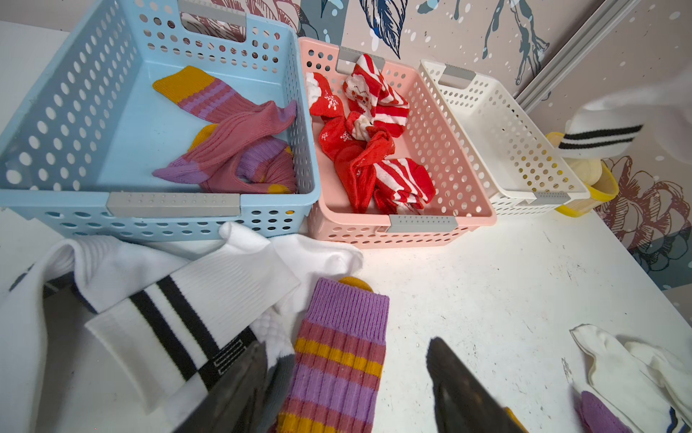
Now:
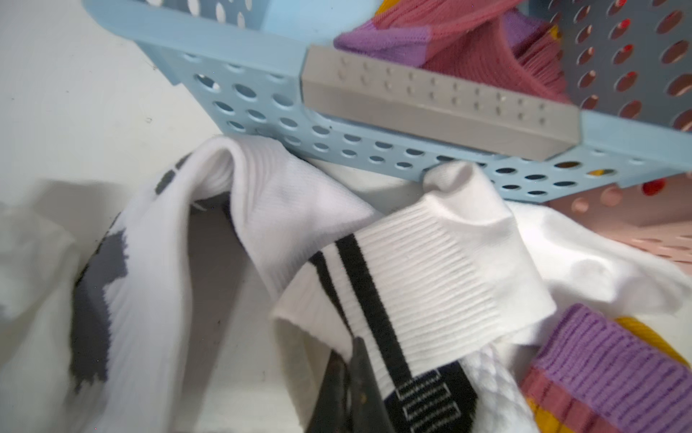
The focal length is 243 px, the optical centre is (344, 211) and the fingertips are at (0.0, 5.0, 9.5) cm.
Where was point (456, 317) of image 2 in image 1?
[241, 304]
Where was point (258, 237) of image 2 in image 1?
[98, 291]
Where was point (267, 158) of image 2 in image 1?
[100, 245]
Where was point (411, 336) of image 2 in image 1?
[215, 324]
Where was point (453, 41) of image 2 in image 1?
[218, 166]
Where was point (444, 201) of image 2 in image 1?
[230, 244]
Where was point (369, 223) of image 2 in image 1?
[182, 267]
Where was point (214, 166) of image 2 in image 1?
[60, 255]
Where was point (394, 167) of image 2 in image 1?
[201, 234]
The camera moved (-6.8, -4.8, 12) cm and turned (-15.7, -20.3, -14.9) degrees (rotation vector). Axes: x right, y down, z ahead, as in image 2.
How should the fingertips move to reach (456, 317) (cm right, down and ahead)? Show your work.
Same point in image 1: (241, 304)
Lens distortion: small
With the camera's turn undone = (241, 304) rotated by (15.7, 20.3, 14.9) degrees = (326, 214)
Shift in x = 326 - 456 = -130 px
Pixels from centre = 326 - 344 = -18 px
Depth = (focal length · move right - pixels from centre · move ahead) / shift = (243 · (-6.8) - (-18) · 12) / (-130) = (-1652.4 - (-216)) / (-130) = -1436.4 / (-130) = 11.0 cm
Right of the camera ≈ 5.1 cm
Down from the camera ≈ 4.5 cm
Offset = (right, down, depth) - fingertips = (5.1, 4.5, 11.0) - (0.0, 5.0, 9.5) = (5.1, -0.5, 1.5) cm
Between the fingers? no
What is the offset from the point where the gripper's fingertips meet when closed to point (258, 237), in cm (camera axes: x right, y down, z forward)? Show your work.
Same point in image 1: (98, 291)
Lens distortion: small, but non-square pixels can throw off triangulation
Depth ≈ 10.0 cm
Right of the camera = (x - centre x) · depth / focal length = (258 - 344) · 10.0 / 243 = -3.5 cm
Down from the camera = (y - centre y) · depth / focal length = (237 - 211) · 10.0 / 243 = 1.1 cm
Offset = (right, down, depth) - fingertips = (-3.5, 1.1, 10.0) - (0.0, 5.0, 9.5) = (-3.5, -3.9, 0.5) cm
Between the fingers? no
